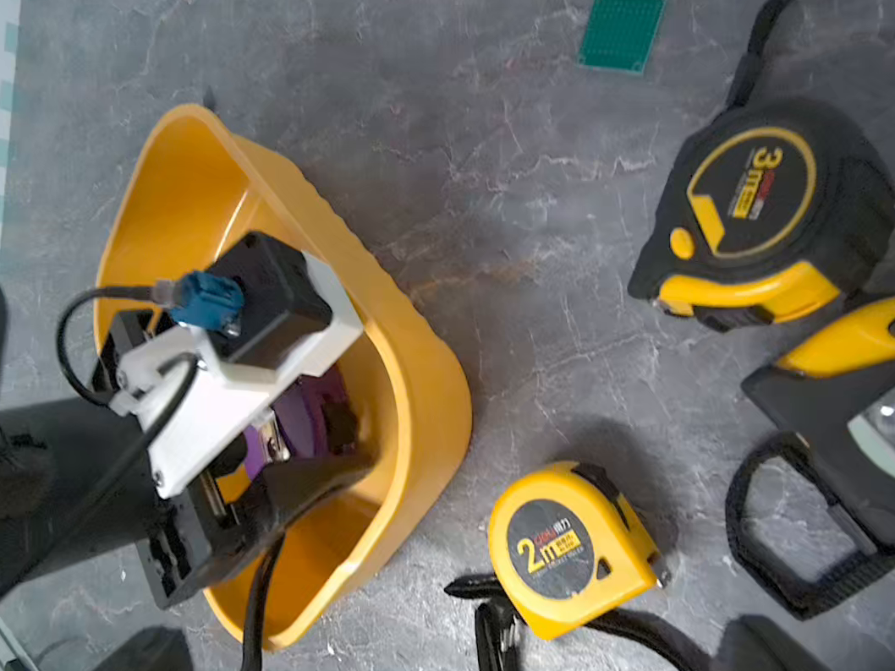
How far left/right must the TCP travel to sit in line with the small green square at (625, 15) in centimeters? right: 6.8
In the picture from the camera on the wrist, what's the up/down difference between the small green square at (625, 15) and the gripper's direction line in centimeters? up: 9.7
